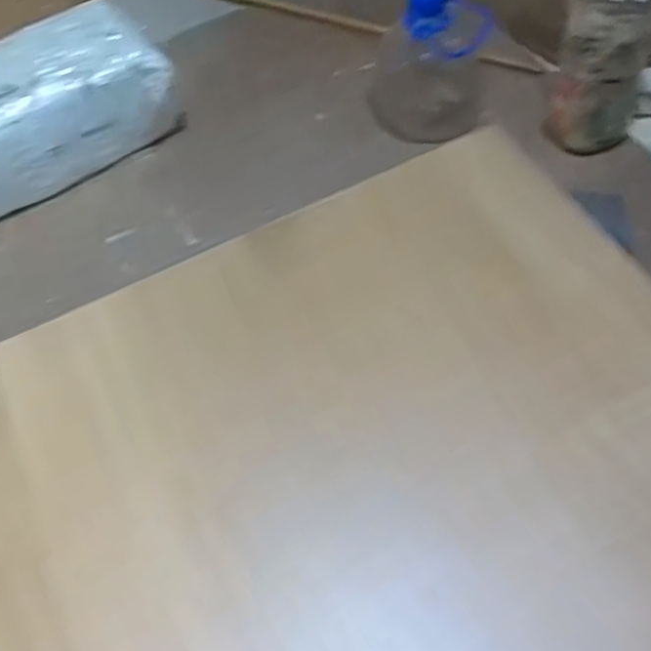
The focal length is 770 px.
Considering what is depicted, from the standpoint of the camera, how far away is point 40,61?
66.0 centimetres

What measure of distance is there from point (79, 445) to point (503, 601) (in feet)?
0.743

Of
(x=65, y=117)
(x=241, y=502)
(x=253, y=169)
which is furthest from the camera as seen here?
(x=253, y=169)

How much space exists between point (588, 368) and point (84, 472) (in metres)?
0.271

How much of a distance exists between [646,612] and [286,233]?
282 mm

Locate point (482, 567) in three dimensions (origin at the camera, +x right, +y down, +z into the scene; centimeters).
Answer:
(7.2, 11.1, 36.0)

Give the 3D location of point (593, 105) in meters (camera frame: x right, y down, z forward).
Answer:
(0.227, -0.186, 0.657)

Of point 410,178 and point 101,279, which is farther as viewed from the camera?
point 101,279

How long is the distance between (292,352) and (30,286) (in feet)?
1.105

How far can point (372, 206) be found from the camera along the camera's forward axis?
0.479m

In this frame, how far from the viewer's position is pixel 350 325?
17.85 inches

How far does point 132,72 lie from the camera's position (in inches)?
26.90

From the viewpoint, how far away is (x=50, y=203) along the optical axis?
727mm

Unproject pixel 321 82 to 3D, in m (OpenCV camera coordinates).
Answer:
(-0.004, -0.250, 0.787)

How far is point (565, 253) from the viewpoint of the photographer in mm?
460

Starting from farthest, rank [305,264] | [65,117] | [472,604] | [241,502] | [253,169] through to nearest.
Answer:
[253,169]
[65,117]
[305,264]
[241,502]
[472,604]

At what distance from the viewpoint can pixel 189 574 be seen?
0.364 m

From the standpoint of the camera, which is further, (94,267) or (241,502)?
(94,267)

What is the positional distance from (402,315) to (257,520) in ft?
0.474

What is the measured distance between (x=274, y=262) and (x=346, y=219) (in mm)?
52

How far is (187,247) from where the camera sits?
68.3 centimetres

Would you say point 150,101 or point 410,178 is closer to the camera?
point 410,178

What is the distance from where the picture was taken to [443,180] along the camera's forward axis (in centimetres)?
47.9
